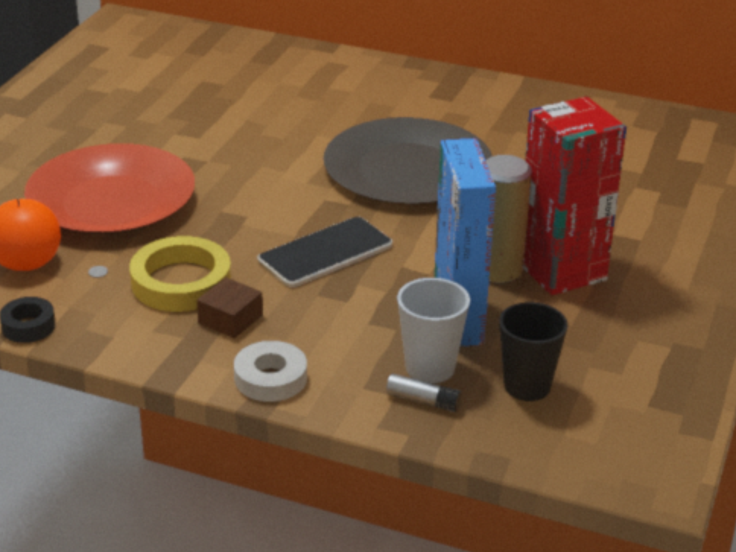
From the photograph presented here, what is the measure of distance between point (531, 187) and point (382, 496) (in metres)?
1.091

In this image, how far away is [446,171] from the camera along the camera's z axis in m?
1.435

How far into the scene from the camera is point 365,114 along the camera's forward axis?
6.202 ft

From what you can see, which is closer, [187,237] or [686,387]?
[686,387]

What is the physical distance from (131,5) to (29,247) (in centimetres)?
71.2

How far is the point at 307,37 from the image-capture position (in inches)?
81.64

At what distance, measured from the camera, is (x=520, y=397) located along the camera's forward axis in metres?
1.418

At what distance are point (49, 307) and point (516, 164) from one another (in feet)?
1.662

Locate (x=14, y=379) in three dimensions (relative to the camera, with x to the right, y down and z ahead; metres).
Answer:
(-0.701, 0.205, 2.875)

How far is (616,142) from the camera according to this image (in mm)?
1487

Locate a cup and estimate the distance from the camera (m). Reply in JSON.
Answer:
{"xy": [531, 348], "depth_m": 1.372}

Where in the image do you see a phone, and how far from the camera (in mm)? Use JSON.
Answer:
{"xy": [324, 251], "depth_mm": 1613}

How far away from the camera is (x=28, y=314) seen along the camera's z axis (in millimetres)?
1515

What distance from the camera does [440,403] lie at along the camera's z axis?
139.7 cm

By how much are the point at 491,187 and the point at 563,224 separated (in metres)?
0.158

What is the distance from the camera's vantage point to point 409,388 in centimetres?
140.4

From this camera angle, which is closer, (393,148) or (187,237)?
(187,237)

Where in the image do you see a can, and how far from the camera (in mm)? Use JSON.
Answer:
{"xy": [508, 216], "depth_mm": 1528}

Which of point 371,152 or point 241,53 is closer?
point 371,152

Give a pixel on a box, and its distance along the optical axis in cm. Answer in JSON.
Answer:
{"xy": [466, 228], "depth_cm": 140.7}

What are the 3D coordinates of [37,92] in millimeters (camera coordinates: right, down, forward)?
(-441, -245, 1932)
